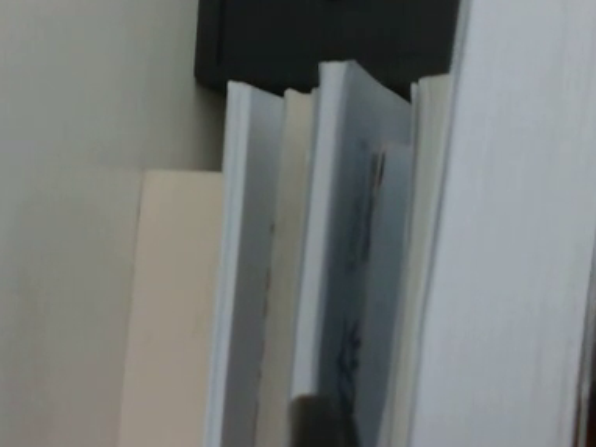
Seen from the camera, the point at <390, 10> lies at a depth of 231 millimeters.
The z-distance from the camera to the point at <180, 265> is 228 millimeters.
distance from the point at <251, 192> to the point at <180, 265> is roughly 46 millimeters
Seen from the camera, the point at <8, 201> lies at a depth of 191 millimeters.
